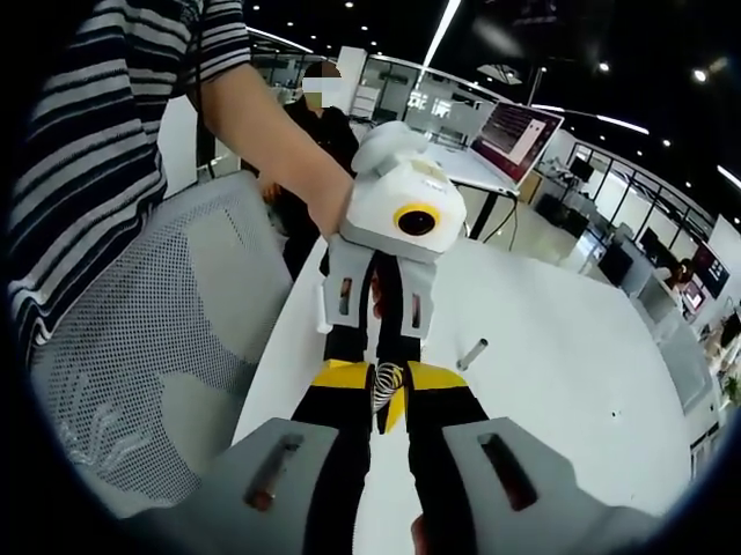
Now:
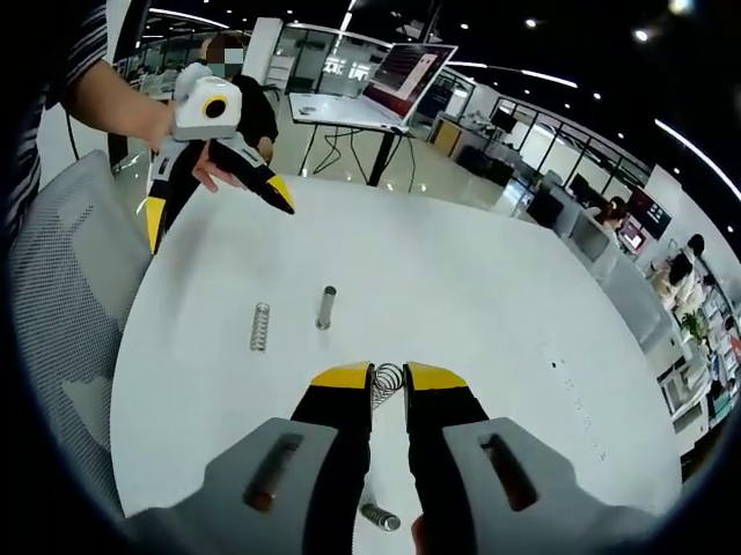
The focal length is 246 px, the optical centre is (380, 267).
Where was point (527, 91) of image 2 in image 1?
[602, 137]
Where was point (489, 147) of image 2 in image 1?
[566, 196]
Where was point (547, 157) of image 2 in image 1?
[620, 208]
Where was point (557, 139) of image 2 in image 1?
[630, 188]
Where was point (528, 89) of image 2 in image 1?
[603, 135]
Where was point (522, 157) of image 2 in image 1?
[597, 208]
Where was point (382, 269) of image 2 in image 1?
[501, 326]
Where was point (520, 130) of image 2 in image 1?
[596, 178]
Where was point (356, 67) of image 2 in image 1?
[437, 103]
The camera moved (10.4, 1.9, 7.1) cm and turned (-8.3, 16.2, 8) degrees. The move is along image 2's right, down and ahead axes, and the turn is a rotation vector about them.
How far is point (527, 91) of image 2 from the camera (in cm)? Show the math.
Match in image 1: (602, 137)
Lens distortion: too large to triangulate
Estimated depth ≈ 374.5 cm
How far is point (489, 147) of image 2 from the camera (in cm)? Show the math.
Match in image 1: (566, 196)
Lens distortion: too large to triangulate
Estimated depth ≈ 413.1 cm
